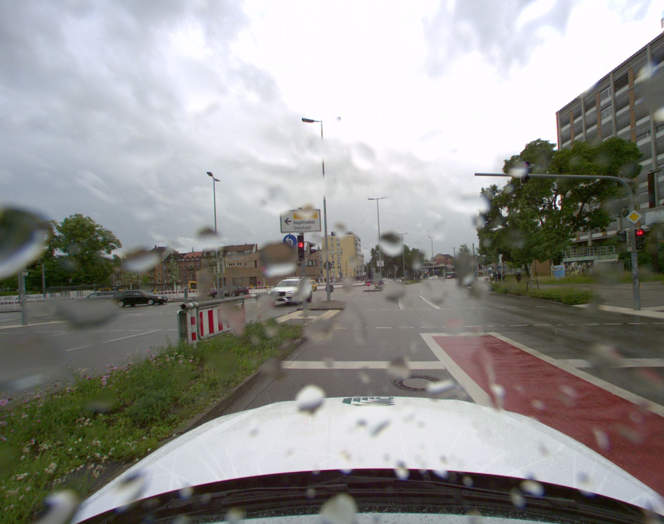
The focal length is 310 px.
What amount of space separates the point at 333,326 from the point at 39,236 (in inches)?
4059

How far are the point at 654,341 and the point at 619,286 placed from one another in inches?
802

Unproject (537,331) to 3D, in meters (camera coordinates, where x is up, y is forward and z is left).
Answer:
(-1.85, 7.89, -5.58)

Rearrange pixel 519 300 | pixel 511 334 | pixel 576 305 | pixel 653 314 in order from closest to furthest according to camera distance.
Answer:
pixel 511 334, pixel 653 314, pixel 576 305, pixel 519 300

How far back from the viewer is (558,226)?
124ft

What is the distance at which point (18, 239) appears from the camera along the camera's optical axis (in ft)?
259

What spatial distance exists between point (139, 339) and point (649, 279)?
120 feet

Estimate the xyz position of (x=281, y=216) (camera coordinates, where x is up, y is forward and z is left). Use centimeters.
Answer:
(184, 1355, 201)

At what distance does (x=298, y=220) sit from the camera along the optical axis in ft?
44.5

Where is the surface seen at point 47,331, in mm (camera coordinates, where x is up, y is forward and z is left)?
(-2468, 12123, 9917)

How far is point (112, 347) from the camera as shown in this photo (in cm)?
827

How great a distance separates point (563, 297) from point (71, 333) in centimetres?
2087

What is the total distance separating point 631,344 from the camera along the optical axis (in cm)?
605

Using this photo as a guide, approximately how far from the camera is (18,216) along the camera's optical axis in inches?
3098

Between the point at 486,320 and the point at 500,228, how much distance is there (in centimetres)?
4038

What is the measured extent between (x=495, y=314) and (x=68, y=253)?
9403 centimetres

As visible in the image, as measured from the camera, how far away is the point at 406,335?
8.26 meters

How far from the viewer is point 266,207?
13339 millimetres

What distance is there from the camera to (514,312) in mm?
12333

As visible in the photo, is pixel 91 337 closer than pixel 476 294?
Yes

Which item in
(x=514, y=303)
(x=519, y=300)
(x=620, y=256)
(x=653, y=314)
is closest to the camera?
(x=653, y=314)

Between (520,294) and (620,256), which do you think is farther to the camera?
(620,256)

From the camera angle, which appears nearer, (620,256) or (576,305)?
(576,305)
